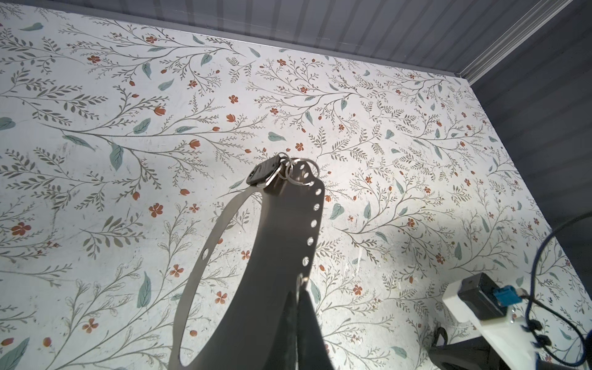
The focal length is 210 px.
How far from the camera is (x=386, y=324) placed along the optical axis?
0.304 meters

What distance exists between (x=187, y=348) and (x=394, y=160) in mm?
441

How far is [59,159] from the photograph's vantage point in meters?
0.263

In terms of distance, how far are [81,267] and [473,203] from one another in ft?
2.188

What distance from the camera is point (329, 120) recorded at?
42.1 centimetres

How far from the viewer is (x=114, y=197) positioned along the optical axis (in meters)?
0.265

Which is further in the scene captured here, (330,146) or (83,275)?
(330,146)

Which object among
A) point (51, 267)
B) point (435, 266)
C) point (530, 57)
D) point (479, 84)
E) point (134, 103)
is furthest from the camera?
point (479, 84)

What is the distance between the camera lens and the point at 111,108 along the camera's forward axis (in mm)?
304

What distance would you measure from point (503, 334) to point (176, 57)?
1.867 ft

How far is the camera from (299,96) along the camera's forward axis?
0.422m

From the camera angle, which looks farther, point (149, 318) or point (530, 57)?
point (530, 57)

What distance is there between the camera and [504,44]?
0.592 m

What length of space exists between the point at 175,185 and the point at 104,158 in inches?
3.79

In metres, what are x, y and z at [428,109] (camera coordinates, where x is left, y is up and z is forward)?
(-0.339, 0.181, 0.532)

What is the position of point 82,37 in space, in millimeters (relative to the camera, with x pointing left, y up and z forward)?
(342, 220, 332)

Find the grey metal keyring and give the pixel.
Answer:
(278, 244)

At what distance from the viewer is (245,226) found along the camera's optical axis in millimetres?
298
